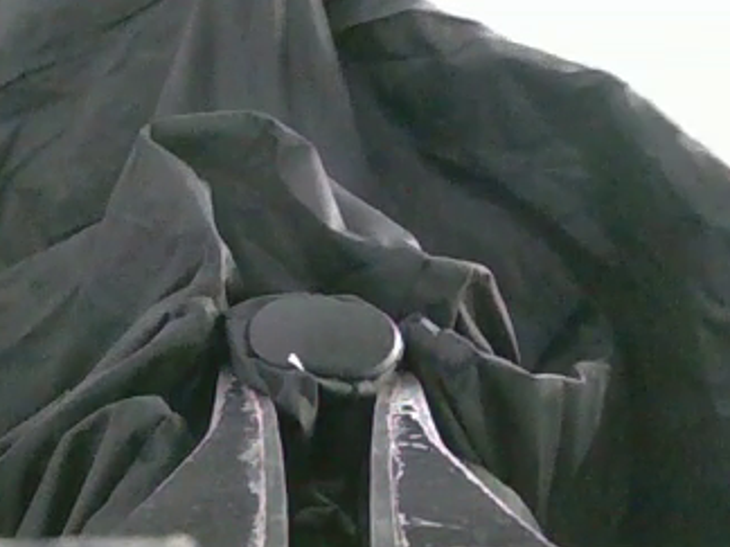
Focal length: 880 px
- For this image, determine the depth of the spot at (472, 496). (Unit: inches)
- 3.6 inches.
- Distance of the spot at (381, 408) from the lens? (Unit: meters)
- 0.119 meters.
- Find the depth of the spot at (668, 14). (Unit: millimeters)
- 718 millimeters.
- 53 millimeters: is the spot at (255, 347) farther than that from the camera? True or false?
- True.
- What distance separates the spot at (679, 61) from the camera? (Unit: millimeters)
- 722 millimeters.
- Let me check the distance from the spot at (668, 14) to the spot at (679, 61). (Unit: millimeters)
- 39 millimeters.
